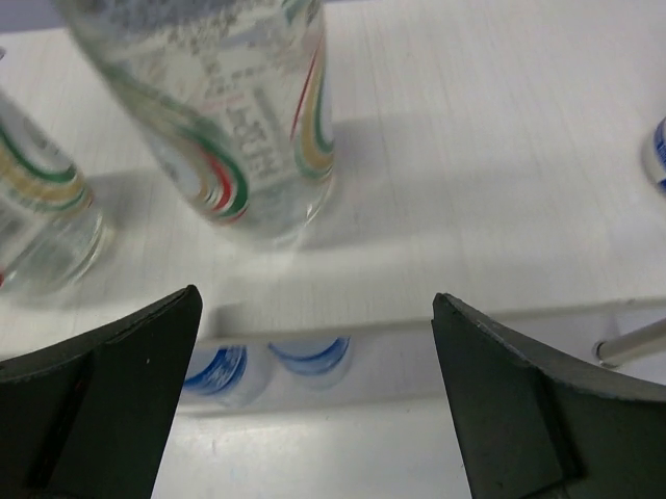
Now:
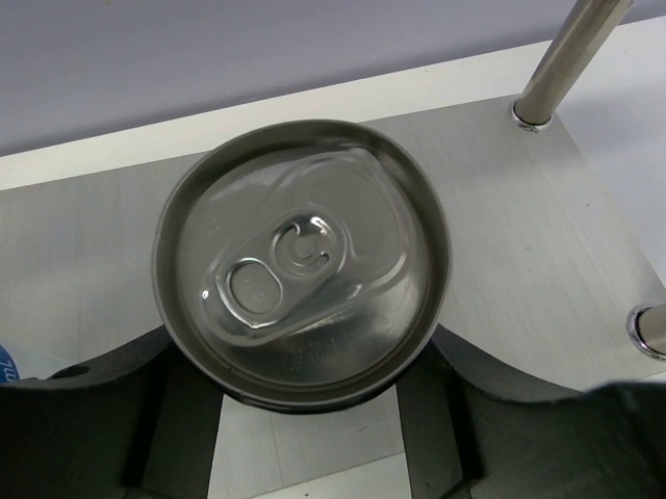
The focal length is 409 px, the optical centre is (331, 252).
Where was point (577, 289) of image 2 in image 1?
[566, 328]
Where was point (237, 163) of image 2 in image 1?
moved
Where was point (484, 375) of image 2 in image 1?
on the gripper
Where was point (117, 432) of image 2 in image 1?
on the gripper
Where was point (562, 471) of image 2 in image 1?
on the gripper
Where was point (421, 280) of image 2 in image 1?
moved
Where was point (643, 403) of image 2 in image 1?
on the gripper
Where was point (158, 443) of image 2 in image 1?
on the gripper
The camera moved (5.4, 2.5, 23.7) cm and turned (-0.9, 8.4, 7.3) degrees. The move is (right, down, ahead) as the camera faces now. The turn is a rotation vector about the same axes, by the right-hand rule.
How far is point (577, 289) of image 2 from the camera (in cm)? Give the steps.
Match in image 1: (566, 328)
Lens distortion: small
With the camera's turn undone = (566, 328) rotated by (0.9, -8.4, -7.3) degrees = (498, 292)
Shift in x = 498 - 577 = -79 px
Pixels from centre = 498 - 331 = 167 px
Depth = (focal length * move right - pixels from centre * move ahead) / shift = (409 * 5.4 - 167 * 23.7) / (-79) = (2208.6 - 3957.9) / (-79) = -1749.3 / (-79) = 22.1 cm
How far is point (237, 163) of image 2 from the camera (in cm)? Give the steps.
Match in image 1: it moved, so can't triangulate
Estimated depth ≈ 10.8 cm
